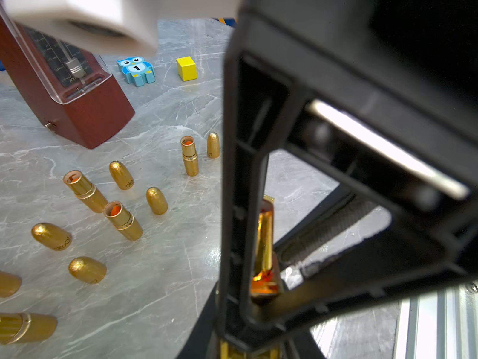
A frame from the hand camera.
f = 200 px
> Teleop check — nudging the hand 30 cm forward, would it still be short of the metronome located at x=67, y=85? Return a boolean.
false
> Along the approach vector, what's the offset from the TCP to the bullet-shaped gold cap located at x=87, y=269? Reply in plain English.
Ignoring sideways offset, the bullet-shaped gold cap located at x=87, y=269 is ahead of the fingertips along the gripper's axis by 6.6 cm.
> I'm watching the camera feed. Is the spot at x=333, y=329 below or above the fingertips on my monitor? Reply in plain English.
The spot at x=333, y=329 appears below the fingertips in the camera image.
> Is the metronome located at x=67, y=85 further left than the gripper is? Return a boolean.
true
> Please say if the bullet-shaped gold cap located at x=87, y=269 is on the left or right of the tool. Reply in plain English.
Compared with the jaws, the bullet-shaped gold cap located at x=87, y=269 is off to the left.
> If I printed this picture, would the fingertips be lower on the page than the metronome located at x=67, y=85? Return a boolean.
True.
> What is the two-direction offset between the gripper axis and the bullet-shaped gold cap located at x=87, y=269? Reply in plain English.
Aligning the claw with the bullet-shaped gold cap located at x=87, y=269 in gripper coordinates takes 15.1 cm left and 6.9 cm down.
